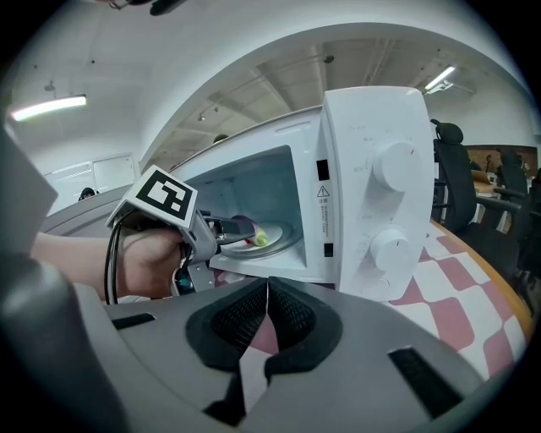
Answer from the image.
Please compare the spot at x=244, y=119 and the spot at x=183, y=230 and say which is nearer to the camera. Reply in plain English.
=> Looks like the spot at x=183, y=230.
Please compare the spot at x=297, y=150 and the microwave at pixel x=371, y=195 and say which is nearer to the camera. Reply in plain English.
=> Looks like the microwave at pixel x=371, y=195.
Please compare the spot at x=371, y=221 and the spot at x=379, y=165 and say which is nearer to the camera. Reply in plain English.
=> Looks like the spot at x=379, y=165.
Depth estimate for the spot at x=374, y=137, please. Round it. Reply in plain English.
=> Estimated at 0.08m.
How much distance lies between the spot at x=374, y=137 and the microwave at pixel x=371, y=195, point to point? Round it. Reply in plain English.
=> About 0.05m, straight-line.
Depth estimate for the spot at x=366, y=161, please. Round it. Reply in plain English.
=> Roughly 0.09m.
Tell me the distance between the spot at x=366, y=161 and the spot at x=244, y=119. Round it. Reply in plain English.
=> My estimate is 5.04m.
